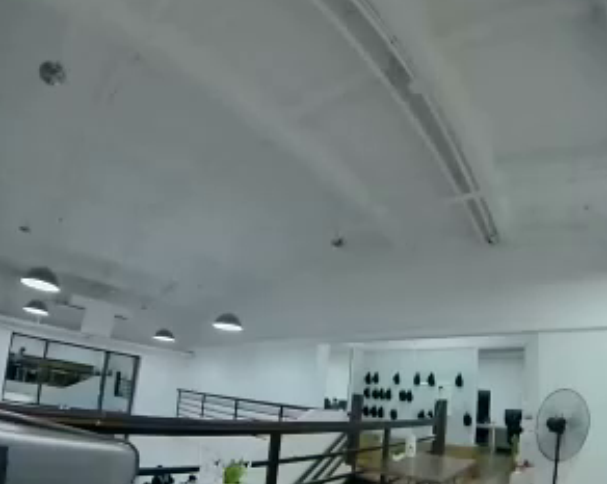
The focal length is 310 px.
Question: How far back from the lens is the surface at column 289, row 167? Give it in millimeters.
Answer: 3496

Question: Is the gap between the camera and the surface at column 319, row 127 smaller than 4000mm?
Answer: yes

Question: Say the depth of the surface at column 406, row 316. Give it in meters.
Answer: 4.332

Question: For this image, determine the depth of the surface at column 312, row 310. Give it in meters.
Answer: 5.369

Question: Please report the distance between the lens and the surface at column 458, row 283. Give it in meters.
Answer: 4.061

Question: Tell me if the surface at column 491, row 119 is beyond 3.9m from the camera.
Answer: no

